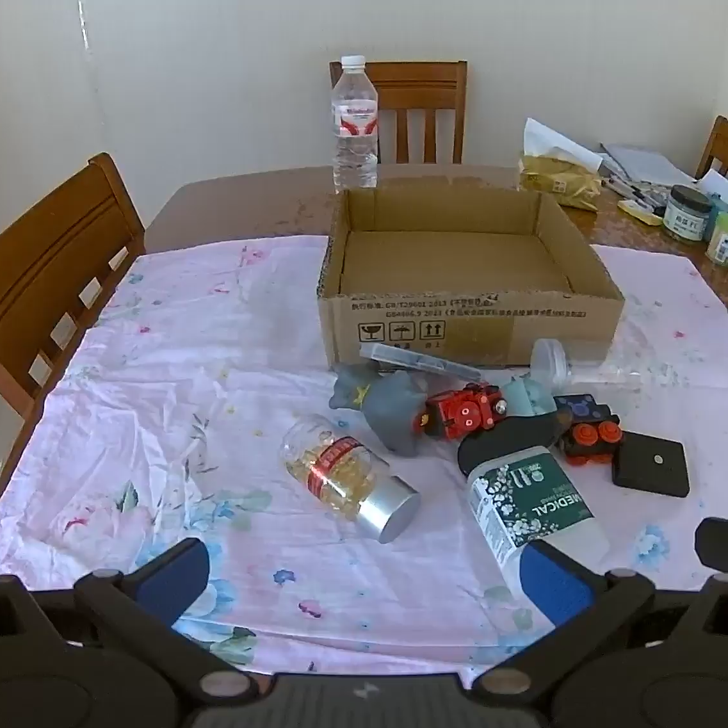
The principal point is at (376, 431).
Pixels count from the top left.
If the camera's axes are x right, y forward, z up, what are the coordinates of the red toy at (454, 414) relative to the camera, in cm? (6.0, 31.8, 1.0)
